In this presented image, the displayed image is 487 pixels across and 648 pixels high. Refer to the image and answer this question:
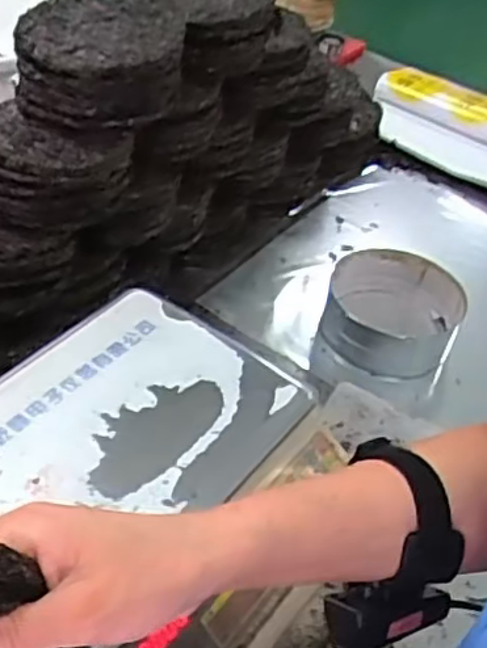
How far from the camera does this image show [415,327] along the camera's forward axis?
1.302 m

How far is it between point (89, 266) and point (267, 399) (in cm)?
41.8

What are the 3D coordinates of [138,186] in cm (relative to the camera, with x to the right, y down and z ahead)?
(-14.0, -18.2, 100.5)

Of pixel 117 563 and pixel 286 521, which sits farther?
pixel 286 521

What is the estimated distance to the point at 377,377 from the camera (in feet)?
3.794

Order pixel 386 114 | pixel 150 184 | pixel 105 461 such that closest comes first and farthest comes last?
pixel 105 461 → pixel 150 184 → pixel 386 114

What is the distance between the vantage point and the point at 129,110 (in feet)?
3.087

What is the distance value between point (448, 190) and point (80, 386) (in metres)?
1.134

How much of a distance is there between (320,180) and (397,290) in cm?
36.3

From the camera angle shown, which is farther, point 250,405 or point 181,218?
point 181,218

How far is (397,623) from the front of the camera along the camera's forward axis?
0.422 m

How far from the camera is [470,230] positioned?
4.980 ft

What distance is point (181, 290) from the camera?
1.248m

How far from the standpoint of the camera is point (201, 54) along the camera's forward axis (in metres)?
1.057

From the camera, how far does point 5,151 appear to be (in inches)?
34.00

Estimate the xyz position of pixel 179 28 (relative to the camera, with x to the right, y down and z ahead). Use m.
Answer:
(-0.081, -0.368, 0.951)

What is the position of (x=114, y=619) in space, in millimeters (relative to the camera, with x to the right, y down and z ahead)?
(-50, 116, 288)

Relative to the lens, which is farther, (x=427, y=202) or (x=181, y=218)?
(x=427, y=202)

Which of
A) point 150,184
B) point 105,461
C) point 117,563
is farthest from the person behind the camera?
point 150,184

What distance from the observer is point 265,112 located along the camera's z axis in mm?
1249

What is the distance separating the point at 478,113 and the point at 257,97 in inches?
32.22

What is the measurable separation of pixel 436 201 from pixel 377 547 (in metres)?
1.294

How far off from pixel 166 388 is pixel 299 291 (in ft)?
2.019
